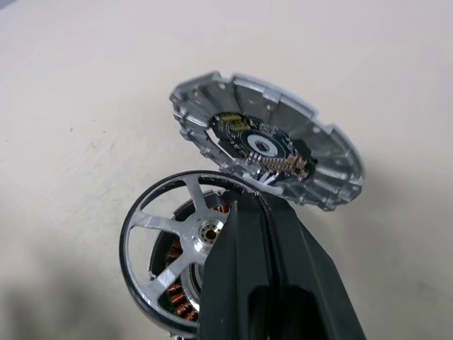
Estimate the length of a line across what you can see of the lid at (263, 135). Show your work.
Actual size: about 7.9 cm
Endpoints: (172, 93), (362, 181)
Size in the image = sqrt((362 - 172)^2 + (181 - 93)^2) = 209 px
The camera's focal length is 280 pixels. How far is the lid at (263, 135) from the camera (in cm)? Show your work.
Distance = focal length * actual size / size in the image = 280 * 7.9 / 209 = 10.6 cm
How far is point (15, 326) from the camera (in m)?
0.17
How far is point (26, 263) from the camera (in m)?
0.20
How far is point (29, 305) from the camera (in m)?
0.18
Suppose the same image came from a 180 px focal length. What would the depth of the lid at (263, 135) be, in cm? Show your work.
Distance = focal length * actual size / size in the image = 180 * 7.9 / 209 = 6.8 cm
